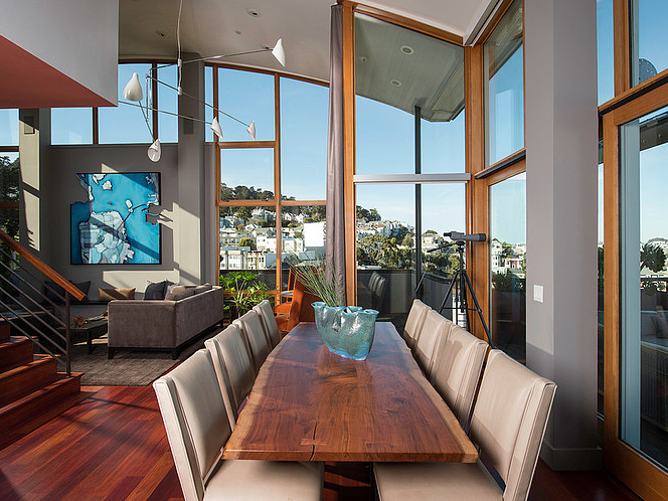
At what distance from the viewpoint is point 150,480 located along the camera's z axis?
7.56 feet

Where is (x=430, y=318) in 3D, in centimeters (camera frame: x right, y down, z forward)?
(62, 44, 268)

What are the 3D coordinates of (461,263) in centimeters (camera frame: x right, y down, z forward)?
(110, 11, 358)

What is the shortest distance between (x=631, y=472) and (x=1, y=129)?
1008 centimetres

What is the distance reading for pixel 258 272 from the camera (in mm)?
7570

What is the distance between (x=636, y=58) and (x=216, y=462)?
276cm

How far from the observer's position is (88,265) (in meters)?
7.62

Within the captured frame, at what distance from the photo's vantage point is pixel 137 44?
7.02 meters

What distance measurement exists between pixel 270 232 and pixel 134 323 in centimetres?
316

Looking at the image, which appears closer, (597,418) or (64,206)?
(597,418)

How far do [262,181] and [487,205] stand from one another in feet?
15.1

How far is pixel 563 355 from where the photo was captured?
7.82ft

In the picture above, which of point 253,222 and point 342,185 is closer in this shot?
point 342,185

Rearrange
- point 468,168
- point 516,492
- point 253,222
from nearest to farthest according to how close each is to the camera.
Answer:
point 516,492, point 468,168, point 253,222

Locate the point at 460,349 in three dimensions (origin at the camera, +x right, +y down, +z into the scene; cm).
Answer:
(59, 47, 195)

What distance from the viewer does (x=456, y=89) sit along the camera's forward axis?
4.27m

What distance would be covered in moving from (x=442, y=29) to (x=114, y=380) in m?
4.80

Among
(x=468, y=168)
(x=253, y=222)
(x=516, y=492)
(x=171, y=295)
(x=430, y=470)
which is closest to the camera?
(x=516, y=492)

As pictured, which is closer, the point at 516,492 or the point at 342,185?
the point at 516,492

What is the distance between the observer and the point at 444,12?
12.8 feet

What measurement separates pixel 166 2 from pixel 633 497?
6.93 meters

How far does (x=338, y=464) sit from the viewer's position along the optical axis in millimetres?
2489

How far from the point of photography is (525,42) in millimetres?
2767
